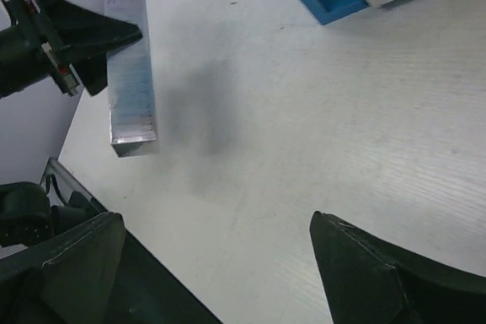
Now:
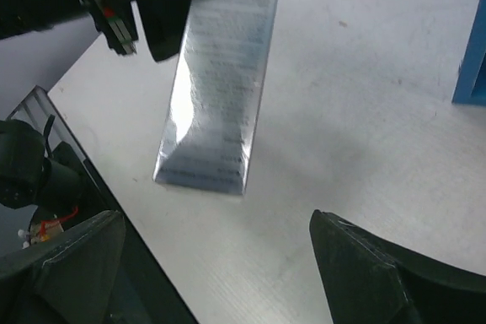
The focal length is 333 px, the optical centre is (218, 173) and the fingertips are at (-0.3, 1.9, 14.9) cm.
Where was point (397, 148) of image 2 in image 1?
[291, 83]
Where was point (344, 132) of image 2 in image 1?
[253, 89]
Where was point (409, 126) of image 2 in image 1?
[296, 60]
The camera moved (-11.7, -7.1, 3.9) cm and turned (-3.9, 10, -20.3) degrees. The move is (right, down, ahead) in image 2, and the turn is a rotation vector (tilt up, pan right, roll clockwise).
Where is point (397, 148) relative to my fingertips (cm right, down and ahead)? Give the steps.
Same point in image 1: (291, 83)
Lens distortion: small
With the camera's turn undone = (291, 83) rotated by (3.9, -10, 20.3) degrees = (264, 82)
Shift in x = 264 - 397 = -133 px
Pixels from centre = 264 - 218 = 46 px
Depth = (focal length · move right - pixels from centre · move ahead) / shift = (333 · (-11.7) - 46 · 3.9) / (-133) = (-3896.1 - 179.4) / (-133) = -4075.5 / (-133) = 30.6 cm
Right of the camera ≈ 16.6 cm
Down from the camera ≈ -2.3 cm
Offset = (right, down, depth) - fingertips = (16.6, -2.3, 30.6) - (-0.3, 1.9, 14.9) = (16.9, -4.2, 15.7) cm
Is that point where the fingertips would close? no
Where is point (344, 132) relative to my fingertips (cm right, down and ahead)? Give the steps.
Same point in image 1: (253, 89)
Lens distortion: small
With the camera's turn undone = (253, 89) rotated by (3.9, -10, 20.3) degrees = (227, 73)
Shift in x = 227 - 344 = -117 px
Pixels from centre = 227 - 218 = 9 px
Depth = (focal length · move right - pixels from centre · move ahead) / shift = (333 · (-11.7) - 9 · 3.9) / (-117) = (-3896.1 - 35.1) / (-117) = -3931.2 / (-117) = 33.6 cm
Right of the camera = (x - centre x) · depth / focal length = (344 - 218) · 33.6 / 333 = 12.7 cm
Down from the camera = (y - centre y) · depth / focal length = (132 - 173) · 33.6 / 333 = -4.1 cm
Offset = (right, down, depth) - fingertips = (12.7, -4.1, 33.6) - (-0.3, 1.9, 14.9) = (13.0, -6.0, 18.7) cm
Is that point where the fingertips would close? no
